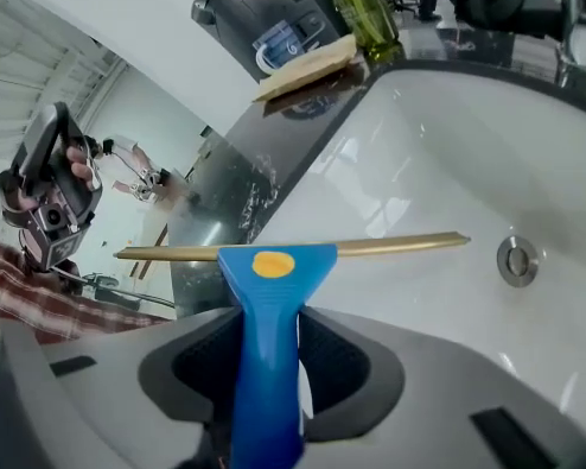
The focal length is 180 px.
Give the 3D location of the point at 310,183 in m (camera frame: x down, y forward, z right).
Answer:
(-0.049, 0.168, 0.017)

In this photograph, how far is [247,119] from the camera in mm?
311

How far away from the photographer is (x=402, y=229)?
113 mm

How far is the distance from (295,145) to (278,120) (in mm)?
85

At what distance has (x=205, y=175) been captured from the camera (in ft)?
1.025

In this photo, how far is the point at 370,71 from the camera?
171 mm

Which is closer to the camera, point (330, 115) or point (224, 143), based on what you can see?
point (330, 115)

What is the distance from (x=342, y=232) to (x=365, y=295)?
4.9 centimetres

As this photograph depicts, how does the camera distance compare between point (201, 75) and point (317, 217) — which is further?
point (201, 75)

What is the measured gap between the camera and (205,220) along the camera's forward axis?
234 millimetres

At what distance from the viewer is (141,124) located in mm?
2526

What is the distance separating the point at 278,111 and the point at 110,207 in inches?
163.99

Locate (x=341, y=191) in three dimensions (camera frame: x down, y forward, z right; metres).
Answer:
(-0.036, 0.149, 0.041)

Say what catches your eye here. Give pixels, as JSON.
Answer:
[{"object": "drain", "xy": [518, 259]}, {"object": "long brass blade bar", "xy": [400, 245]}, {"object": "blue handle", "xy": [267, 400]}]

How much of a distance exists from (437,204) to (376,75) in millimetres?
188

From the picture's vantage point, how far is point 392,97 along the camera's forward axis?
0.502 ft

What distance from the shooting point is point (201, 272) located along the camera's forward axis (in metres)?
0.194

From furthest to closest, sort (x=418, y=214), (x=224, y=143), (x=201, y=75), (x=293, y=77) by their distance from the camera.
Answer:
(x=201, y=75), (x=224, y=143), (x=293, y=77), (x=418, y=214)
